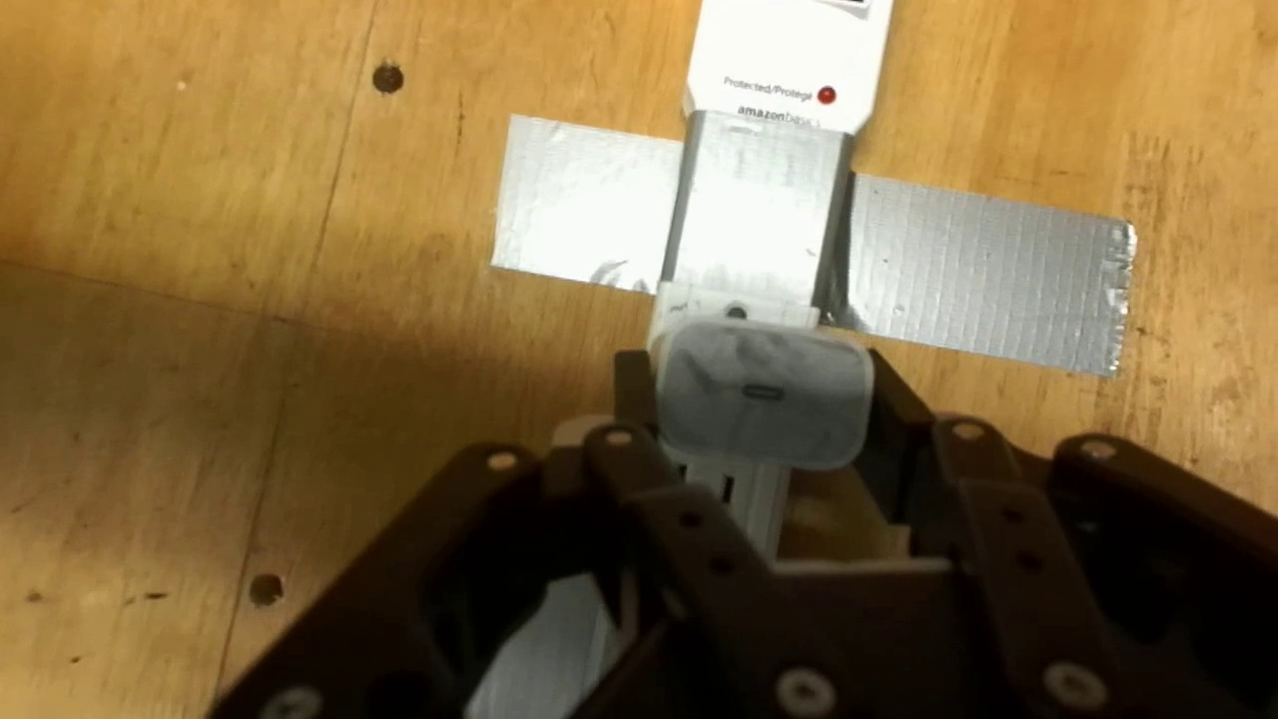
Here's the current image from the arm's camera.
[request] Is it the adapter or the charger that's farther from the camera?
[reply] It's the adapter.
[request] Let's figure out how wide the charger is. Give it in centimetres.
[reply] Around 2.9cm, I'd say.
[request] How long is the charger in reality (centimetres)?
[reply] Roughly 4.5cm.
